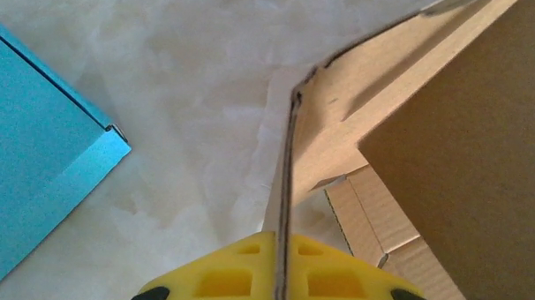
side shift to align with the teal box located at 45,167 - left 10.9 cm
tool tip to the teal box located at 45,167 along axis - 6.5 cm
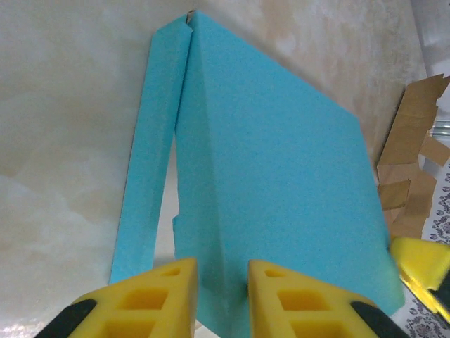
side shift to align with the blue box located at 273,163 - right 2.5 cm
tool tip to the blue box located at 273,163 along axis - 5.3 cm
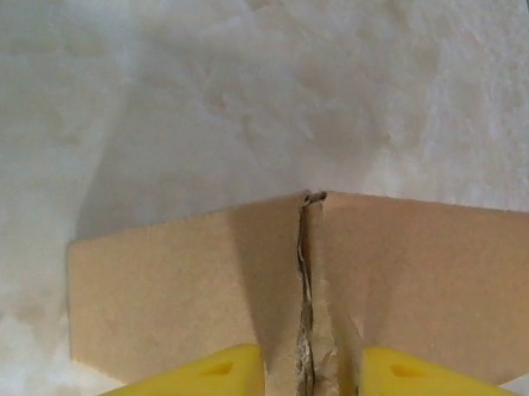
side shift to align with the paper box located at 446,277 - right 3.5 cm
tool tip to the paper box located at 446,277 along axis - 3.2 cm
